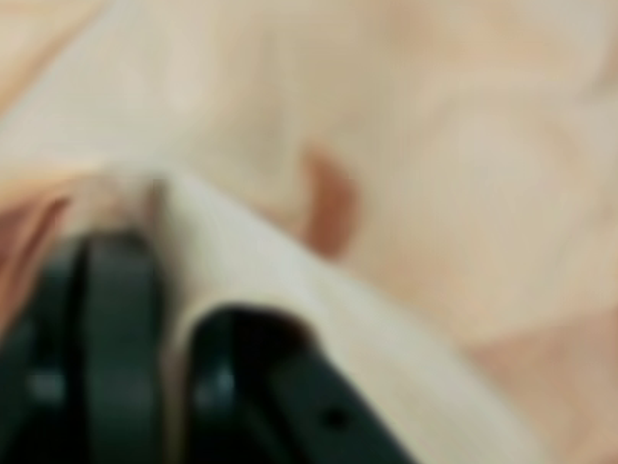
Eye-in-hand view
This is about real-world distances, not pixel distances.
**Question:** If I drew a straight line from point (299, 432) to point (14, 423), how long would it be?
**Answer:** 2.8cm

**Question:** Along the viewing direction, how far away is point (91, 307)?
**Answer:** 9.3cm

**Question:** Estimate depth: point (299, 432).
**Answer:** 8.0cm

